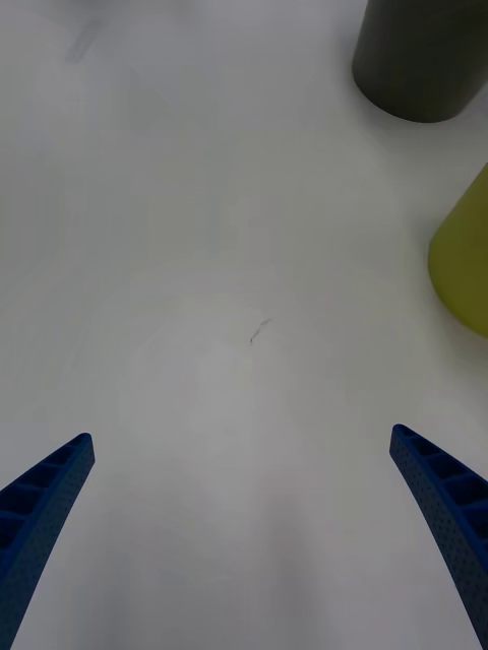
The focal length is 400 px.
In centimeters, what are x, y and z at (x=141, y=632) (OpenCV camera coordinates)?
(-6.4, 19.8, 25.7)

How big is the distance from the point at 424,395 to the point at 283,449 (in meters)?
0.14

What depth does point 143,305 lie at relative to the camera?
0.34m

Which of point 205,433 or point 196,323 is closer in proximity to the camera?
point 205,433

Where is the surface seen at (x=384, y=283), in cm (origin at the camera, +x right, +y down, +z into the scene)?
(14.0, -4.3, 38.6)

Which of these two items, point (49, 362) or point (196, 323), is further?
point (196, 323)

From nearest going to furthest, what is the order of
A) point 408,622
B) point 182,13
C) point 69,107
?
point 408,622
point 69,107
point 182,13

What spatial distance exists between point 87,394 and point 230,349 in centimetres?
11.8

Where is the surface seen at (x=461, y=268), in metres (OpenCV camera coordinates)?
(0.194, -0.052, 0.348)

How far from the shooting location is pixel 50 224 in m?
0.35

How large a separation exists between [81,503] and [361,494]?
21.0 cm

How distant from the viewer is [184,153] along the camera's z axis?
0.41 meters

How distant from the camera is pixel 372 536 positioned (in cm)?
30.4

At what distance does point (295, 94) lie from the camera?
0.47 metres

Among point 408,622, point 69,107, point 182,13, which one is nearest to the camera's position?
point 408,622

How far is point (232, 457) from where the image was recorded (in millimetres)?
307

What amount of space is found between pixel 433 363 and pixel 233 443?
19.6 centimetres

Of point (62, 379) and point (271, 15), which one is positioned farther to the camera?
point (271, 15)

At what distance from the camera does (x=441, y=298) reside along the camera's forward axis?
1.258ft

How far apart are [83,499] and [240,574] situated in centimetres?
12.2

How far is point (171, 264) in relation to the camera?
1.176 feet

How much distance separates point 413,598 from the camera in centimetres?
29.3

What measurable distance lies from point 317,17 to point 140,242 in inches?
16.81
